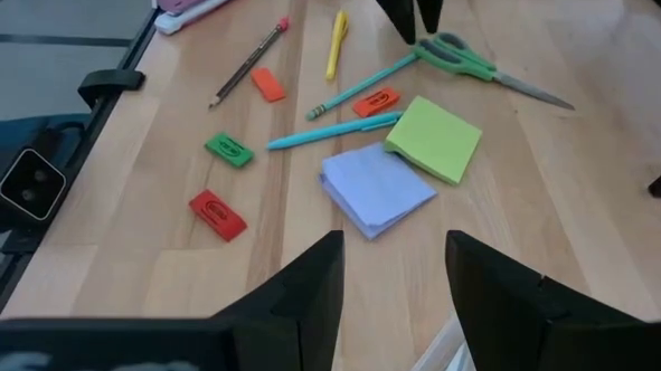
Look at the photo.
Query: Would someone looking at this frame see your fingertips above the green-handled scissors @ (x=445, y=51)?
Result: No
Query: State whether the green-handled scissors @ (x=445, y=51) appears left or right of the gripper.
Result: Right
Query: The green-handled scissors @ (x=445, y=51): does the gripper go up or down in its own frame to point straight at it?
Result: Up
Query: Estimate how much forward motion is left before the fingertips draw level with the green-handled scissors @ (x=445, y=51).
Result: 354 mm
